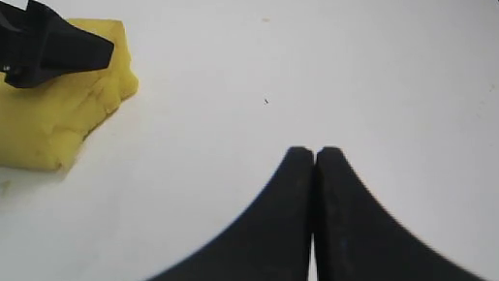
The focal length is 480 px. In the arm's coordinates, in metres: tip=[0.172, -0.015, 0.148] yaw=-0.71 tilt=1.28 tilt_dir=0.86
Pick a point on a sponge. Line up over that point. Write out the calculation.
Sponge: pixel (57, 113)
Going straight down, the gripper lands: below the image
Error right in the image: about -0.172 m
Error up in the image: about 0.176 m
Image right, in the arm's axes = (cos(yaw), sin(yaw)) = (cos(-0.71), sin(-0.71)) = (0.758, -0.652)
Image up, in the arm's axes = (-sin(yaw), cos(yaw)) = (0.652, 0.758)
Move = error right * image right + error up * image up = -0.172 * (0.758, -0.652) + 0.176 * (0.652, 0.758) = (-0.016, 0.246) m
Target = tip + move = (0.172, -0.015) + (-0.016, 0.246) = (0.156, 0.231) m
Length of the move = sqrt((-0.016)^2 + 0.246^2) = 0.247 m
Lined up before the move (within 0.02 m)? 0.247 >= 0.02, so no
